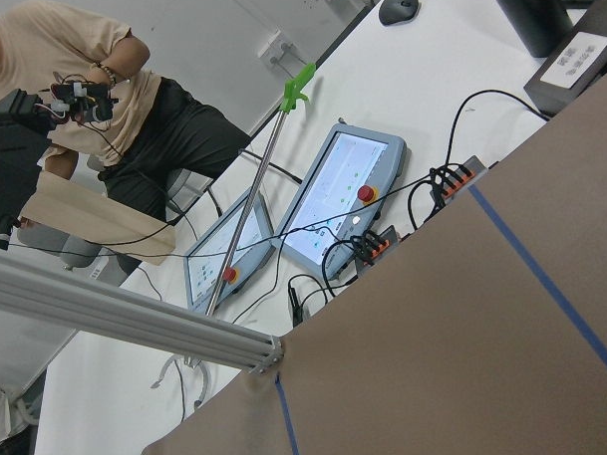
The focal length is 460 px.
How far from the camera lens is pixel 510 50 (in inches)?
30.23

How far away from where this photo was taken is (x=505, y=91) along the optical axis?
29.27 inches

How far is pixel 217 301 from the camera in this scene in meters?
1.04

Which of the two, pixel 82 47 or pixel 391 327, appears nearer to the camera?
pixel 391 327

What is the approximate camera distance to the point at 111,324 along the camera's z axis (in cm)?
56.3

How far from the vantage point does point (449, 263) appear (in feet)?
1.89

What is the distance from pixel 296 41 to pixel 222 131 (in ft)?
3.38

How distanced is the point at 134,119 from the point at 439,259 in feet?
4.18

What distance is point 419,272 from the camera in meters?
0.60

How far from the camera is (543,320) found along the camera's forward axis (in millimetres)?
475

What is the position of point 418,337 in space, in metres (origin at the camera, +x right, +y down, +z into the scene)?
(0.141, 0.135, 0.569)

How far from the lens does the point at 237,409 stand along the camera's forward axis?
2.455 feet

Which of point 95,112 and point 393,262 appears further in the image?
point 95,112

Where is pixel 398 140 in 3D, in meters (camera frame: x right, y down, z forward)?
(0.170, -0.156, 0.826)

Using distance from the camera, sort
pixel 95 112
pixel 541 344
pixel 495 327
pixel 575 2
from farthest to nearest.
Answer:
1. pixel 95 112
2. pixel 575 2
3. pixel 495 327
4. pixel 541 344

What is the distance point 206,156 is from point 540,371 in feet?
4.35

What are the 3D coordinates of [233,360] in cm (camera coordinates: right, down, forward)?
(-10.3, 19.8, 68.8)

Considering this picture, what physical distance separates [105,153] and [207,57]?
91.8 centimetres

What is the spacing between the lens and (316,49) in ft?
7.95

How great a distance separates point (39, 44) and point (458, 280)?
5.121 ft

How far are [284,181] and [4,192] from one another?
2.212ft

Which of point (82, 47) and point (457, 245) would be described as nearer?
point (457, 245)

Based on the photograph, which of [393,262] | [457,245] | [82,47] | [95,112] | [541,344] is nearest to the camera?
[541,344]
